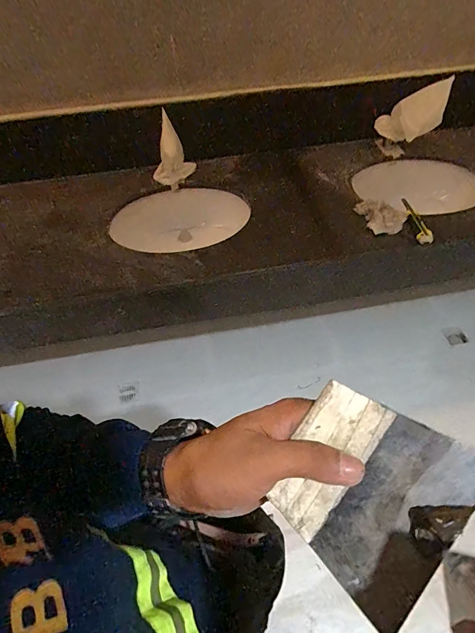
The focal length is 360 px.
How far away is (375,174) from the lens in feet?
4.446

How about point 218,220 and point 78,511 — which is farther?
point 218,220

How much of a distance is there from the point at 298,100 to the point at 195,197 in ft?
1.488

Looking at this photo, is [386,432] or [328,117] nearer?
[386,432]

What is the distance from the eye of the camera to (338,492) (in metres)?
0.218

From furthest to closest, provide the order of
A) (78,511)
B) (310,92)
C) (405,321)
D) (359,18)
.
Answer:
(405,321), (310,92), (359,18), (78,511)

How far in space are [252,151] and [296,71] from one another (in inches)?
10.42

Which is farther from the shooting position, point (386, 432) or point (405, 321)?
point (405, 321)

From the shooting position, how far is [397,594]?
0.194m

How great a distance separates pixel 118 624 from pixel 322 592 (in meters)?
1.181

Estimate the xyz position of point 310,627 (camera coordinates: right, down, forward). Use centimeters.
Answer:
(22.8, 97.5, 113.6)

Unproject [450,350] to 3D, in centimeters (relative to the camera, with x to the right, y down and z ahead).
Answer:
(110.6, 17.6, 188.3)

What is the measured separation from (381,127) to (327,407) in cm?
136.1

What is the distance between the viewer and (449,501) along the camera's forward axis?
20.1cm

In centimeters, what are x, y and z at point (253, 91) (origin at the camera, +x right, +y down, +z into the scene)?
(4.7, -67.4, 108.3)

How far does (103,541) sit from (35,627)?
109mm

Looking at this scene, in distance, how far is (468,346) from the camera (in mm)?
1886

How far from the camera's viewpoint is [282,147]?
51.61 inches

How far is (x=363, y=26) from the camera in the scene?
3.371 feet

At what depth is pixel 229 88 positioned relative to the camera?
41.83 inches

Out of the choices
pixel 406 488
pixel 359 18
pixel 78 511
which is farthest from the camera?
pixel 359 18

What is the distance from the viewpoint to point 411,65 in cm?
120.1

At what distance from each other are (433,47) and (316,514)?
1.501 meters
